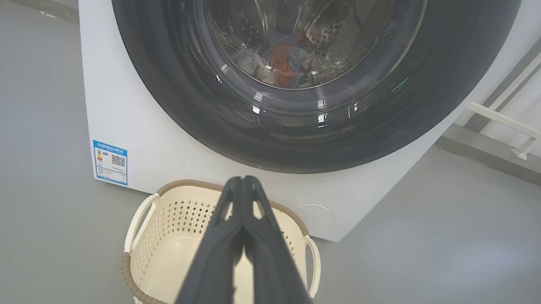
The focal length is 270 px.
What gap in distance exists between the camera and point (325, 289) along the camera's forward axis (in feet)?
1.859

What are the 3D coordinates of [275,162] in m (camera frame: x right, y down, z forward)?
(0.007, 0.017, 0.433)

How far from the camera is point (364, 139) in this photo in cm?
40.5

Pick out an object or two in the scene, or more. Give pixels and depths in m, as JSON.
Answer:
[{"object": "basket", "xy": [164, 251], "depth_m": 0.507}]

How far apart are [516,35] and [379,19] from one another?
0.175 metres

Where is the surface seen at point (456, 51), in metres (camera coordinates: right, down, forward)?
(0.226, -0.122, 0.325)

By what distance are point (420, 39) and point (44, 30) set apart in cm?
104.1

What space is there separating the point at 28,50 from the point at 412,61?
97.1 cm

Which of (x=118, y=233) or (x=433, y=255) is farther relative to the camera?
(x=433, y=255)

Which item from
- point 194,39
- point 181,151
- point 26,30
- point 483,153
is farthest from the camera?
point 483,153

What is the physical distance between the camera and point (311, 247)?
1.524 feet

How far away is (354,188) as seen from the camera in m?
0.533

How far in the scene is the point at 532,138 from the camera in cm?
144.5

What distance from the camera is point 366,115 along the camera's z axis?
39.8 centimetres

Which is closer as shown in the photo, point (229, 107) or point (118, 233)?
point (229, 107)

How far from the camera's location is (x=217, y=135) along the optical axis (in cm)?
41.1

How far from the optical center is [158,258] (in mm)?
492

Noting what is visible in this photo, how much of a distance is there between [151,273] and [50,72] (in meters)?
0.638
